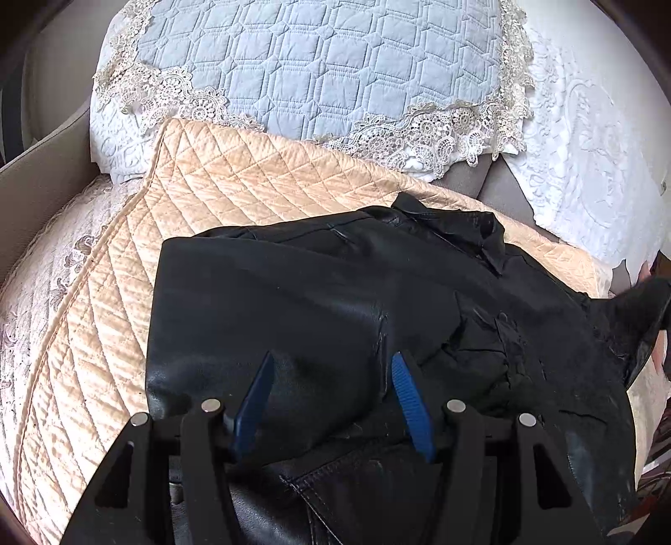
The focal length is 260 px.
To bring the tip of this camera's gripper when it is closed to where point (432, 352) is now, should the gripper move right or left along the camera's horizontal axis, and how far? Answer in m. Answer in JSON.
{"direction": "right", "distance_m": 0.072}

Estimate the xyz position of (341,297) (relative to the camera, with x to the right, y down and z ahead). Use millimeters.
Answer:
(7, 7, 193)

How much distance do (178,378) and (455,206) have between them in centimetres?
39.7

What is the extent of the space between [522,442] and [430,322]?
143 millimetres

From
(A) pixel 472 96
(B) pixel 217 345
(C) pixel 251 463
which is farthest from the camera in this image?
(A) pixel 472 96

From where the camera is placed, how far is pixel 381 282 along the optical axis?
0.22 metres

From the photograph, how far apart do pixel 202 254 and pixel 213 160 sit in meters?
0.15

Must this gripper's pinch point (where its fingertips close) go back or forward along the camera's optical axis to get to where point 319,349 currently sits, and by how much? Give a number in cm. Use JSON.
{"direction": "forward", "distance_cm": 2.8}

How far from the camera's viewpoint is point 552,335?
0.24 metres

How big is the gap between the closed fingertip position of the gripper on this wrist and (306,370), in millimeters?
27

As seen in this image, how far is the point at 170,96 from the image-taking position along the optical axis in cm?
23.0

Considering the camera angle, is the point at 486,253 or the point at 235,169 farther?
the point at 486,253

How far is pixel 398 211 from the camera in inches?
11.73

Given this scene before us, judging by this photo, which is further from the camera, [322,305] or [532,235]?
[532,235]

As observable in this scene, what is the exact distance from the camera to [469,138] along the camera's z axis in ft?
0.97

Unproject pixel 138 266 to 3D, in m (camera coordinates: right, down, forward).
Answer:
(-0.170, -0.019, 0.181)

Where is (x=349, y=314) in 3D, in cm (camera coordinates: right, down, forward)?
(1.2, 1.9, 18.0)

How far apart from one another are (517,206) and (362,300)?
1.359ft

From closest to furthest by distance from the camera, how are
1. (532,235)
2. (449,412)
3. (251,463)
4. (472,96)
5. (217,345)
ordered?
1. (449,412)
2. (251,463)
3. (217,345)
4. (472,96)
5. (532,235)

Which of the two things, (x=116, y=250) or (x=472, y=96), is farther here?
(x=472, y=96)

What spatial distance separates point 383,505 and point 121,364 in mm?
185

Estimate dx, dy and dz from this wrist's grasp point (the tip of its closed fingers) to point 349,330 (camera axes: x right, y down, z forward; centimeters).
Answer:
(1.2, -0.6, 4.0)

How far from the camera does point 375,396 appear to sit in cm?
14.7

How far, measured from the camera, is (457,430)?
6.3cm

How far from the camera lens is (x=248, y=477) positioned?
100mm

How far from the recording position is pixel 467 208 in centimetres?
35.1

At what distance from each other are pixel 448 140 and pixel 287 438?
37.6 cm
